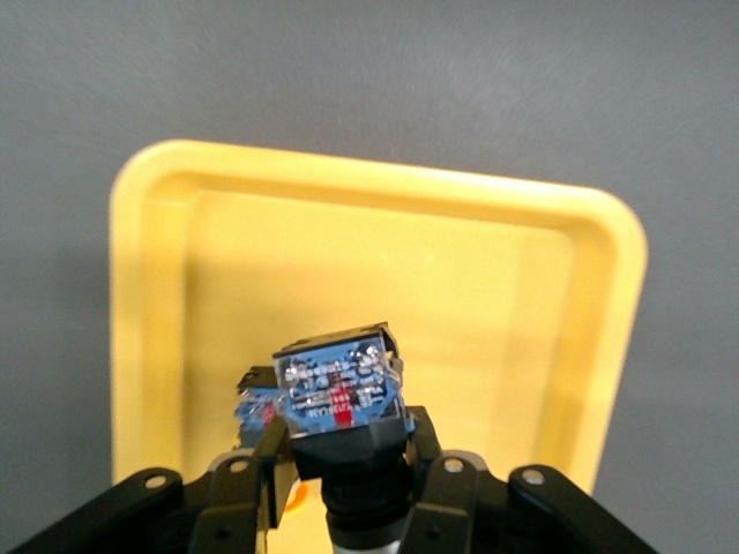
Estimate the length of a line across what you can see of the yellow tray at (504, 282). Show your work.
True size ≈ 26.8 cm
Edge pixels: (112, 309), (632, 321)
Size in pixels = √((632 - 112)² + (321 - 309)²) = 520 px
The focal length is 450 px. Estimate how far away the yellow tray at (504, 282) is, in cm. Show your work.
Distance from the camera = focal length × true size / size in pixels = 450 × 26.8 / 520 = 23.2 cm
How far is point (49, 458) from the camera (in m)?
0.278
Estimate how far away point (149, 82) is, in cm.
23.4
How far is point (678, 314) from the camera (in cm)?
26.1
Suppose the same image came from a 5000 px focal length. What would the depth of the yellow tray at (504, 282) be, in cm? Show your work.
Distance from the camera = focal length × true size / size in pixels = 5000 × 26.8 / 520 = 257.7 cm
